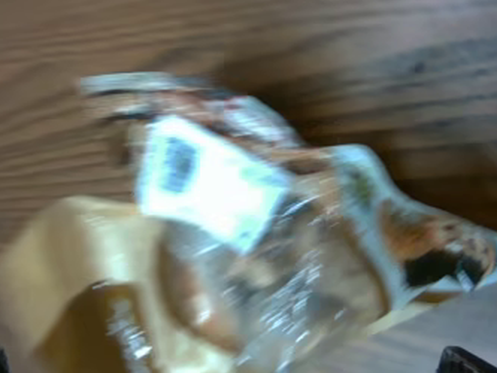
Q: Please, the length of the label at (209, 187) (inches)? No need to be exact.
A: 2
